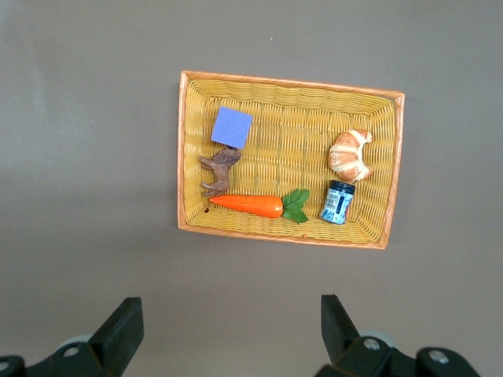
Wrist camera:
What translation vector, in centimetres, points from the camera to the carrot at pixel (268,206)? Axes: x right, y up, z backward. [2.9, -3.2, -58.7]
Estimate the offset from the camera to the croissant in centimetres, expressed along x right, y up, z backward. [16.7, 5.6, -55.8]
